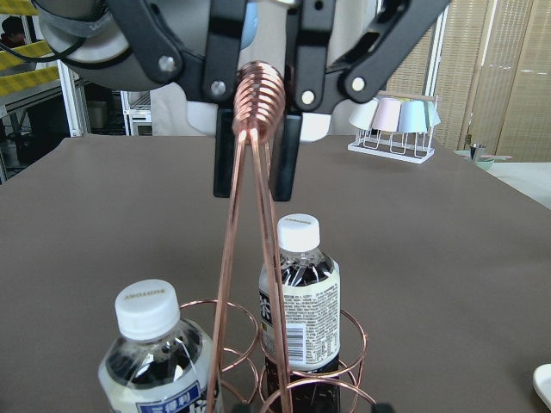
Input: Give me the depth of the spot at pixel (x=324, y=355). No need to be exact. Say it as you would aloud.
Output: Thirty centimetres.
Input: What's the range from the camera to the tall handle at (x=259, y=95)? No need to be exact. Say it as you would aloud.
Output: Fourteen centimetres.
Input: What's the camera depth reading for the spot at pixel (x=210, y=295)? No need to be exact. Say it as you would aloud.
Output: Fifty-five centimetres.
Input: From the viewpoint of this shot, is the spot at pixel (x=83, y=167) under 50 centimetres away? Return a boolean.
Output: False
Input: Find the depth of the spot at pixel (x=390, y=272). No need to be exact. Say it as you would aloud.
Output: Sixty-one centimetres.
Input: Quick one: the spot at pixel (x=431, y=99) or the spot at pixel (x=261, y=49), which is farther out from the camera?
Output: The spot at pixel (x=261, y=49).
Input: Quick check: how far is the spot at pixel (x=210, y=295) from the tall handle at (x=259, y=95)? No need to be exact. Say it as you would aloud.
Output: Forty-five centimetres.
